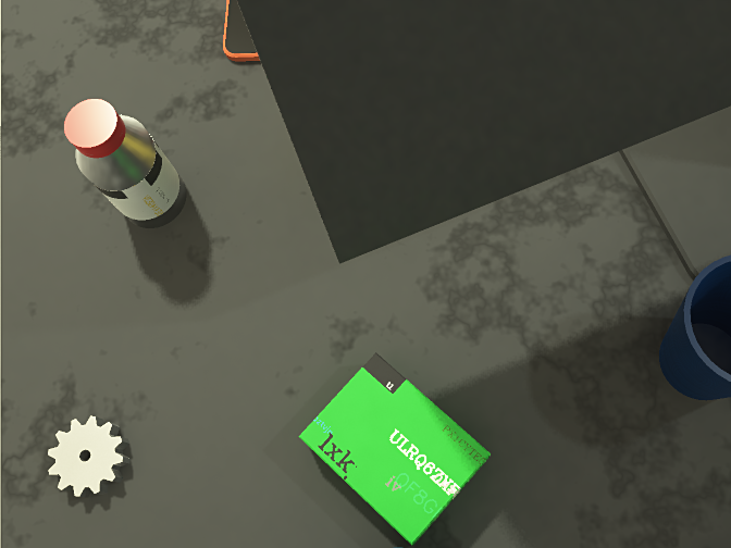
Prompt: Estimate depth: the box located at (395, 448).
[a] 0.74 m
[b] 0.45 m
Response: [b] 0.45 m

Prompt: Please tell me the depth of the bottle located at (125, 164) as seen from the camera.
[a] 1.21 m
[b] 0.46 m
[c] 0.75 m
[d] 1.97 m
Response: [b] 0.46 m

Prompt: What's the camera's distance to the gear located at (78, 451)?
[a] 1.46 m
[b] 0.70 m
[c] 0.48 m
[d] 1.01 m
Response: [c] 0.48 m

